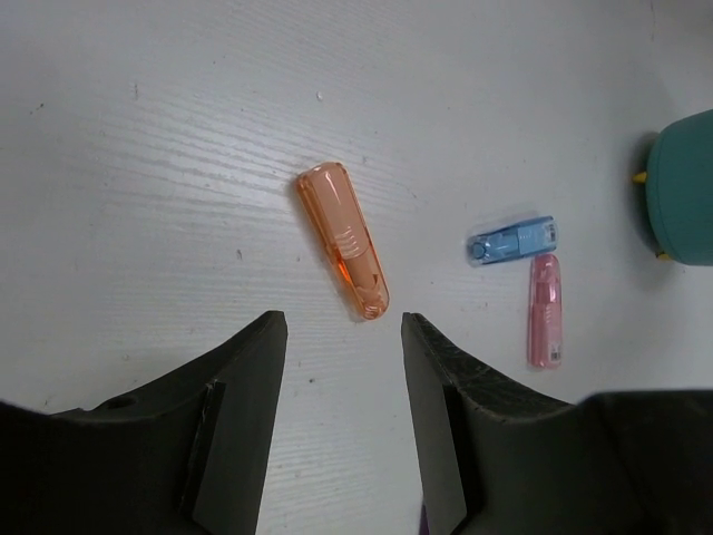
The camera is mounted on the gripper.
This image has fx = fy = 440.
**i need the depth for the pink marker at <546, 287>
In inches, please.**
12.7

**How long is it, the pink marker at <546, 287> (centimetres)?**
8.3

